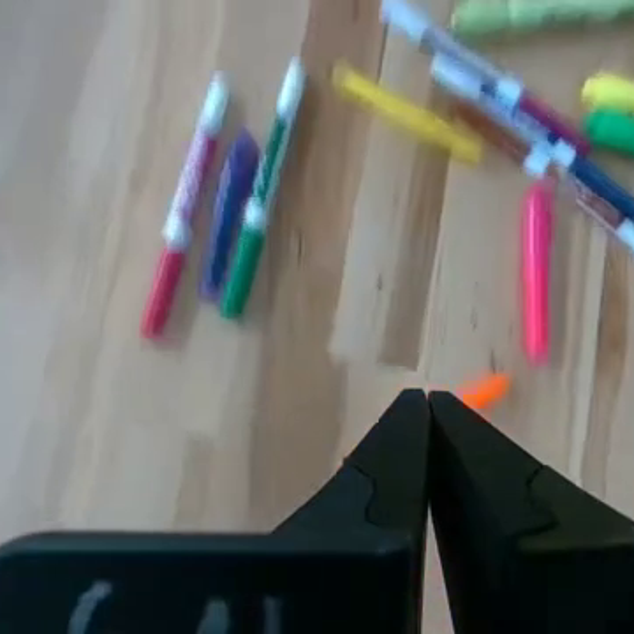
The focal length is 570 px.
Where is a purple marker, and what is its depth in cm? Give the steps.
Pixel: (240, 169)
Edge pixels: (204, 296), (249, 135)
Span in pixels = √((249 - 204)² + (296 - 135)²) = 167 px
Actual span ≈ 8.5 cm
Distance from the camera = focal length × actual span / span in pixels = 570 × 8.5 / 167 = 29.0 cm
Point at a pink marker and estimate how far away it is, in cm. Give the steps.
Pixel: (541, 194)
Edge pixels: (532, 361), (539, 182)
Span in pixels = √((539 - 532)² + (361 - 182)²) = 179 px
Actual span ≈ 9.4 cm
Distance from the camera = focal length × actual span / span in pixels = 570 × 9.4 / 179 = 29.9 cm
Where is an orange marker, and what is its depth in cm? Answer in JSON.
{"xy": [481, 393], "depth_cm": 27.5}
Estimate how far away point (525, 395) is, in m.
0.281
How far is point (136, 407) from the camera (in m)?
0.269
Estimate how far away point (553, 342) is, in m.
0.286
